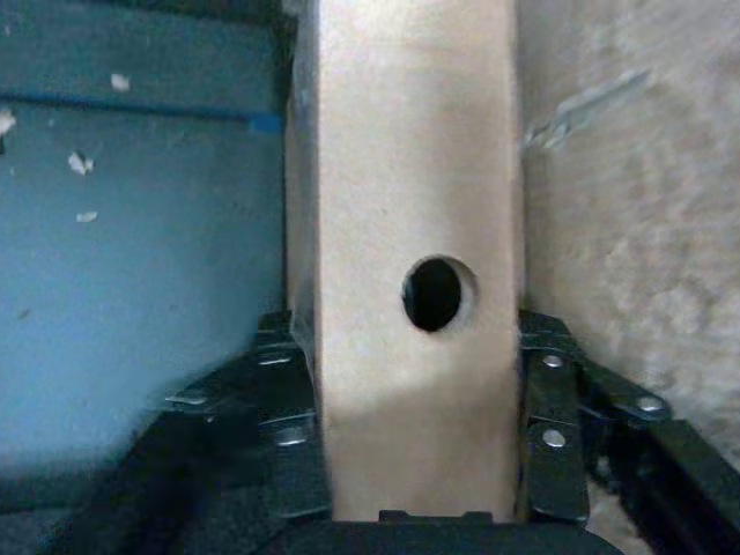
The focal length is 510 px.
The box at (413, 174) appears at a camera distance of 4 inches.
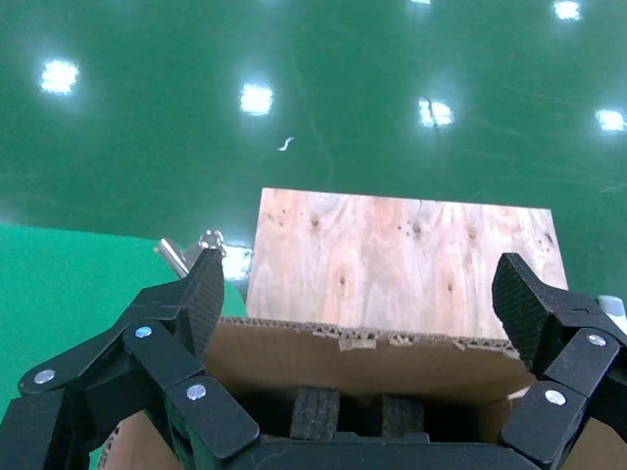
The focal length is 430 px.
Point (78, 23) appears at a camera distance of 28 inches.
